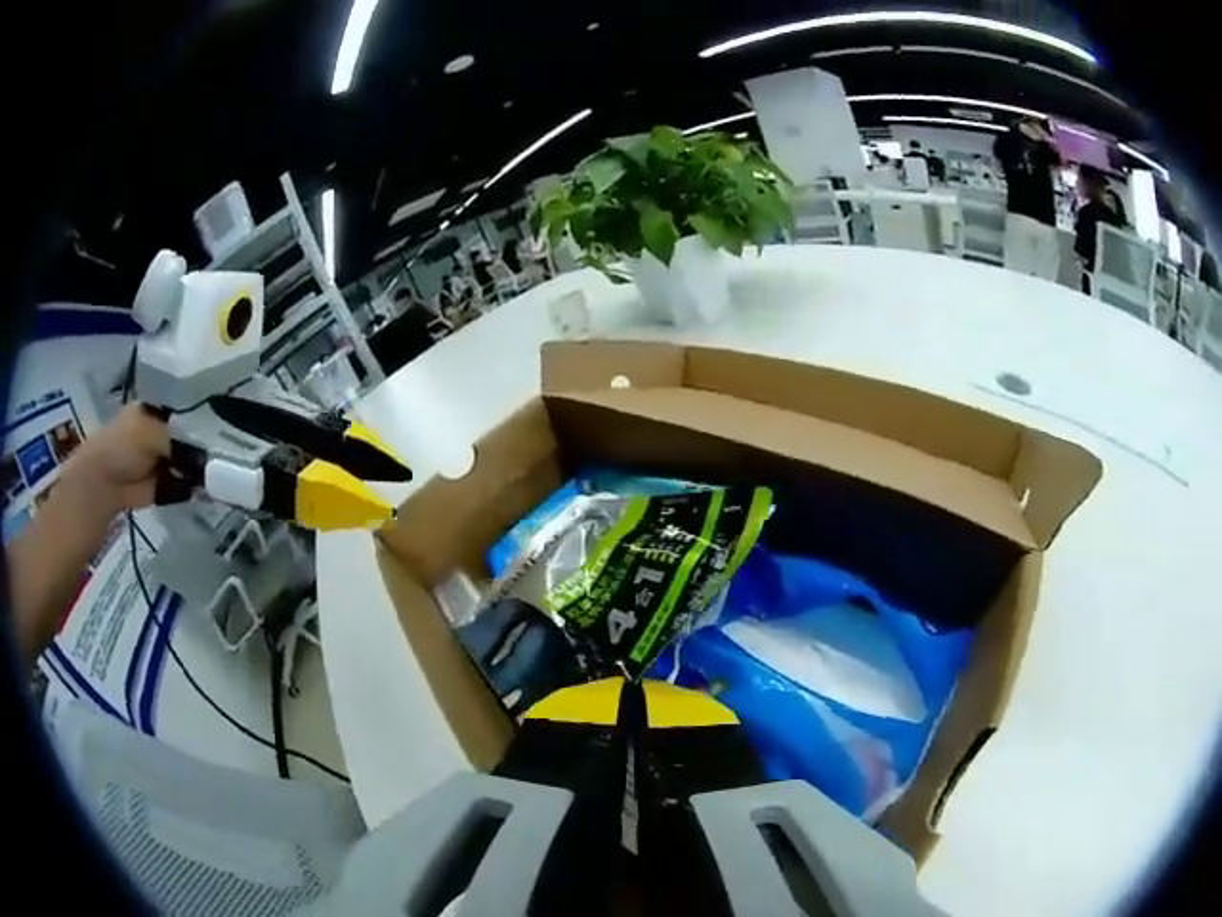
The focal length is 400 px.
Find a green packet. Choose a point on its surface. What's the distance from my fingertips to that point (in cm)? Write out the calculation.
Where the fingertips would meet: pixel (661, 656), depth ≈ 12.8 cm
Green packet: pixel (673, 553), depth ≈ 14.4 cm
Ahead = object depth - fingertip depth = 14.4 - 12.8 = 1.6 cm
Right of the fingertips ≈ 0.5 cm
Down from the fingertips ≈ -3.3 cm
Distance = √(ahead² + right² + down²) = √(1.6² + 0.5² + (-3.3)²) = 3.7 cm
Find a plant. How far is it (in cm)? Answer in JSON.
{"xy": [663, 186], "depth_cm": 39.6}
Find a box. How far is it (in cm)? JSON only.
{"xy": [909, 488], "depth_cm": 12.1}
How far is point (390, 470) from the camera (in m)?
0.20
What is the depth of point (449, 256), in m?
4.93
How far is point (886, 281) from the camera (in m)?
0.50
